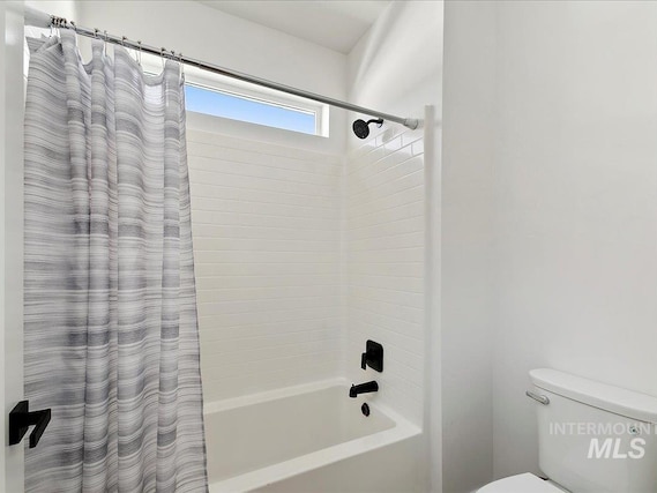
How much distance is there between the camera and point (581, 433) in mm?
1101

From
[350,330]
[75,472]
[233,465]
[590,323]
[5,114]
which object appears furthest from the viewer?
[350,330]

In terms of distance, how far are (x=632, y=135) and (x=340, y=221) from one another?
1.44m

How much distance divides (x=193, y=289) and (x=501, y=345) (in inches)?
54.1

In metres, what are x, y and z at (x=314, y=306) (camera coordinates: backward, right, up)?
(-2.10, -0.09, -0.38)

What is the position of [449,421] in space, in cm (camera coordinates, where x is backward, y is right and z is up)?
(-145, 53, -76)

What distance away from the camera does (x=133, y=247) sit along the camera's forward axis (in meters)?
0.96

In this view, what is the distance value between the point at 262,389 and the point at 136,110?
1582 millimetres

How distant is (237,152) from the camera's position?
74.5 inches

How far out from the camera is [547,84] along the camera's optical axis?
141 cm

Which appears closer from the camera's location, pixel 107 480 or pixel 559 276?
pixel 107 480

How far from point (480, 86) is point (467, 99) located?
0.13m

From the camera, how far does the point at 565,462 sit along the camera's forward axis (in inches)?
44.8

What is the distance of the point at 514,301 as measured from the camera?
4.97 feet

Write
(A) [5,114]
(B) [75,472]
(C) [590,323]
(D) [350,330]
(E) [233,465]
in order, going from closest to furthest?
(A) [5,114] → (B) [75,472] → (C) [590,323] → (E) [233,465] → (D) [350,330]

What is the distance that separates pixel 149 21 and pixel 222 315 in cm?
160

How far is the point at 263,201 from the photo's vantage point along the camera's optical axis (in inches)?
77.3

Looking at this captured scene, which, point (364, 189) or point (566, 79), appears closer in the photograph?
point (566, 79)

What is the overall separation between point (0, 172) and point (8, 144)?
0.08 meters

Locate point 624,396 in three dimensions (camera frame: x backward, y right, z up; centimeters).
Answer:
(-107, 94, -48)

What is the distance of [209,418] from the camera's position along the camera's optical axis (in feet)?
5.63

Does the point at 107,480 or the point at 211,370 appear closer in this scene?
the point at 107,480

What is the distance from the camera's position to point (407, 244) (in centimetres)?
162
